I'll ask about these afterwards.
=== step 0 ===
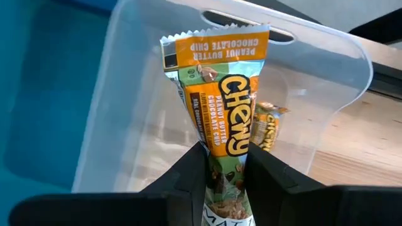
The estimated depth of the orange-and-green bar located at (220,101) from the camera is 7.7 centimeters.
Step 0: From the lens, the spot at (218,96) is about 7.6 centimeters away.
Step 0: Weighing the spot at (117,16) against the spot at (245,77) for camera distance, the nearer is the spot at (245,77).
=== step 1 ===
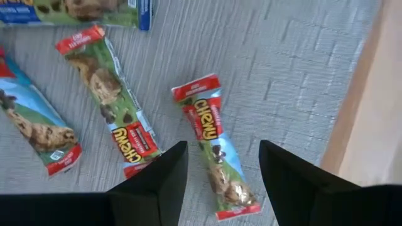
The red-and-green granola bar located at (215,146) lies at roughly 16.6 centimeters from the camera.
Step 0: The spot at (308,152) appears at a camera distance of 18.9 centimeters.
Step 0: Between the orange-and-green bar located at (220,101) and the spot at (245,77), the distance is 1.3 centimeters.
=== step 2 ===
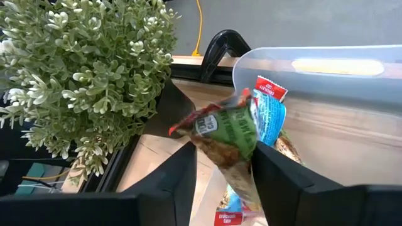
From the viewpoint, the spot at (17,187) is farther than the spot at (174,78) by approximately 21.4 centimeters.
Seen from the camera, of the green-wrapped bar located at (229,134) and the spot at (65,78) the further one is the spot at (65,78).
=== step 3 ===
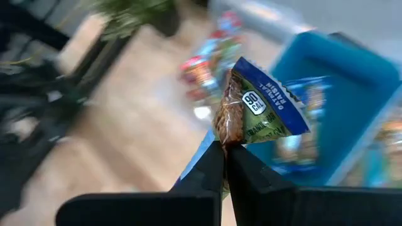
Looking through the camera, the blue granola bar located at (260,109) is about 9.3 centimeters away.
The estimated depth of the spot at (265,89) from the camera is 9.2 centimeters.
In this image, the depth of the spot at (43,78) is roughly 48.3 centimeters.
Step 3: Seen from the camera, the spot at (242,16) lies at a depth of 33.7 centimeters.
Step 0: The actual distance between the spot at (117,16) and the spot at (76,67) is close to 6.3 centimeters.
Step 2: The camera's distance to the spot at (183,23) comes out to 193.6 centimeters.
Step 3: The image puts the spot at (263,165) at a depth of 7.4 centimeters.
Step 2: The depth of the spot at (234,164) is 9.6 centimeters.
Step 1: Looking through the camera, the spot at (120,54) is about 17.9 centimeters away.
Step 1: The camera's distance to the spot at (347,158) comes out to 19.7 centimeters.
